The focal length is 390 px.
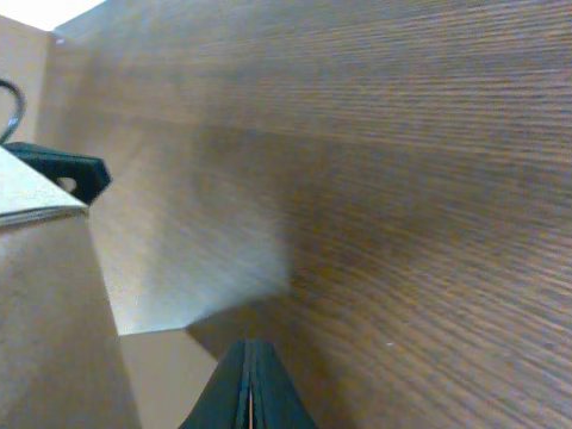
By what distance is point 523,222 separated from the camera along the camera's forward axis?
0.481ft

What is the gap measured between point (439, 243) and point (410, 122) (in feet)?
0.18

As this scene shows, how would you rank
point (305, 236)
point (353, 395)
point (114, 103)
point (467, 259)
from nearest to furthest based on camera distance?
point (467, 259)
point (353, 395)
point (305, 236)
point (114, 103)

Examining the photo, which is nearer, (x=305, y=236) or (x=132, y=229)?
(x=305, y=236)

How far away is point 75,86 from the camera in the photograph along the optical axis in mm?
566

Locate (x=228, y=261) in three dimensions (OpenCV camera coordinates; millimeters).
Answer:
(-40, 32, 265)

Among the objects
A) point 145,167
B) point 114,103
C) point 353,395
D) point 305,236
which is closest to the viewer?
point 353,395

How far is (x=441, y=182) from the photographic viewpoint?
169 mm

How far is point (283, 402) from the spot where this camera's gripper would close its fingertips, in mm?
33

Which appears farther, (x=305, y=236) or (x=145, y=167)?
(x=145, y=167)

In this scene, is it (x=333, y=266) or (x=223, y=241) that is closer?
(x=333, y=266)

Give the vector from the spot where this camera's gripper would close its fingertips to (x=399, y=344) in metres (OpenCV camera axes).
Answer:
(0.058, 0.023, 0.081)

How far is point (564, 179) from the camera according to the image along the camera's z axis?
0.14 metres

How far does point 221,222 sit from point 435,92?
161 millimetres

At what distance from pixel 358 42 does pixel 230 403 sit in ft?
0.63

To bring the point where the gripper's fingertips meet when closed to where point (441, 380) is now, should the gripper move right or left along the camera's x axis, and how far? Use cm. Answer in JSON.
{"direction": "right", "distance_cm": 7.1}

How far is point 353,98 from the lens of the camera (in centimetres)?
20.3

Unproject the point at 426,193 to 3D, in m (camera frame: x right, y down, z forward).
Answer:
(0.060, -0.009, 0.173)

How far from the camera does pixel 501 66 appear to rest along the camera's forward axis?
15.6cm

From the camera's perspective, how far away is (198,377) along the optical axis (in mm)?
239

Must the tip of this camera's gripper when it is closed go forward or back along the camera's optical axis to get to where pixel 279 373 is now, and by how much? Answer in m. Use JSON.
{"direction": "back", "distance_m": 0.022}

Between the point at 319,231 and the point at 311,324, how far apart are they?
0.165ft

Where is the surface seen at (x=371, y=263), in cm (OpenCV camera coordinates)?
(4.0, 2.4, 18.8)

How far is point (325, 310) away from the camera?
0.671 feet

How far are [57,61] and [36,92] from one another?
4.82 inches

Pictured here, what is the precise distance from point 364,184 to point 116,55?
399 millimetres

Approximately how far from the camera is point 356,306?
0.629 ft
